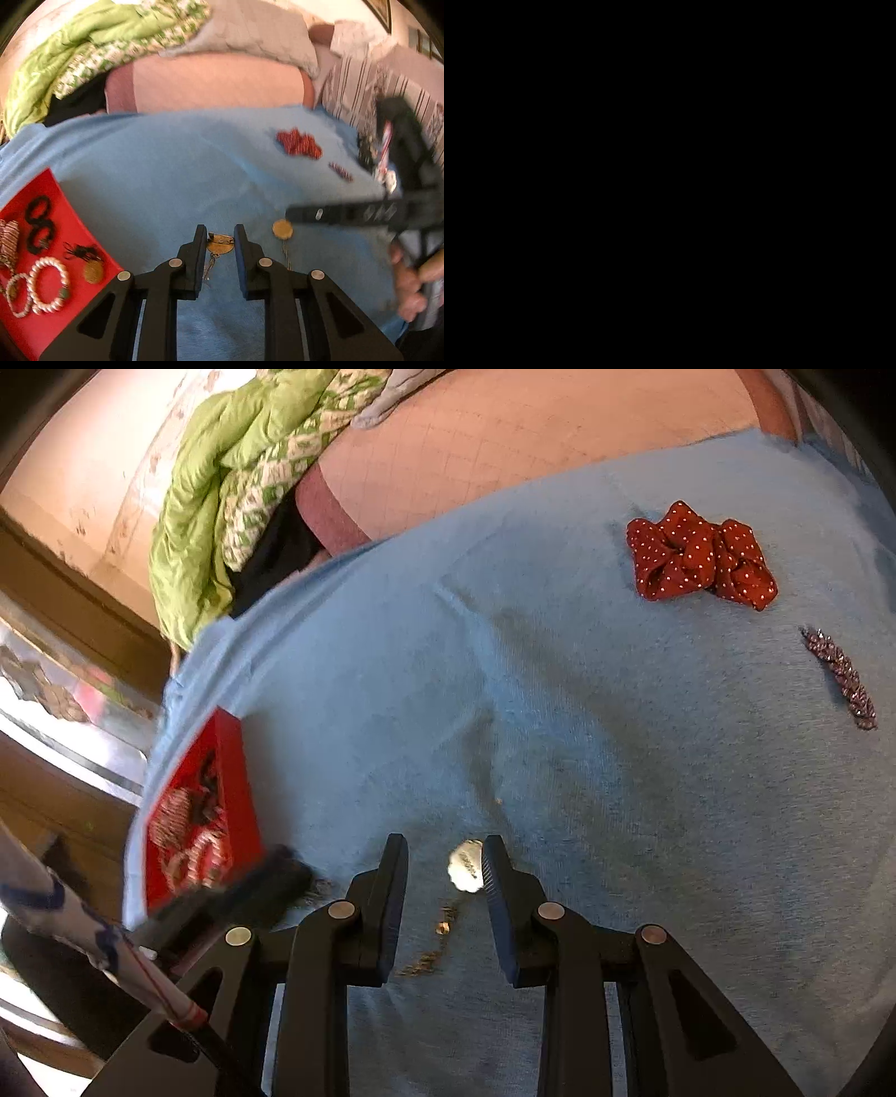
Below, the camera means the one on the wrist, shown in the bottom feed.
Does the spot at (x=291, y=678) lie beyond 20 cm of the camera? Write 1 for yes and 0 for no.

1

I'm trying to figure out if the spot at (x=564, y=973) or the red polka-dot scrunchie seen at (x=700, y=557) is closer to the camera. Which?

the spot at (x=564, y=973)

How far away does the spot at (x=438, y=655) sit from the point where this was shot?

23.0 cm

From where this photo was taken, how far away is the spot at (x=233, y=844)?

21.8 cm

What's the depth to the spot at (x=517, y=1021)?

10.9 cm

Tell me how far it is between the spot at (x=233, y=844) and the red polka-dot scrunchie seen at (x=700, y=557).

34.8 cm

